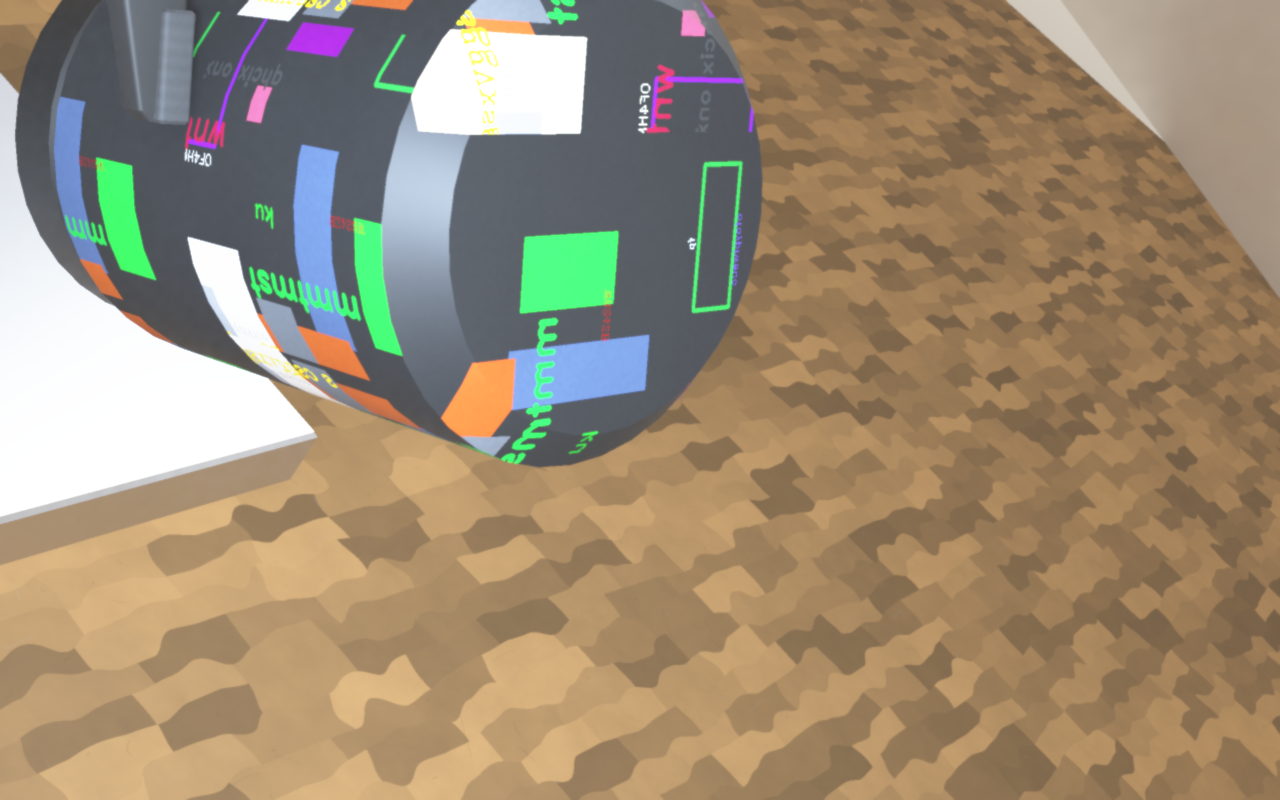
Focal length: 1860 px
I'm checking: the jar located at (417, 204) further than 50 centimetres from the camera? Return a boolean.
false
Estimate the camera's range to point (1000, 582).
Estimated at 249.7 centimetres.
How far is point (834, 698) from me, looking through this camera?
Its depth is about 206.9 centimetres.
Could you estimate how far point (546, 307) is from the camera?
I'd say 24.9 centimetres.
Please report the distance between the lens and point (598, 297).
Roughly 25.6 centimetres.
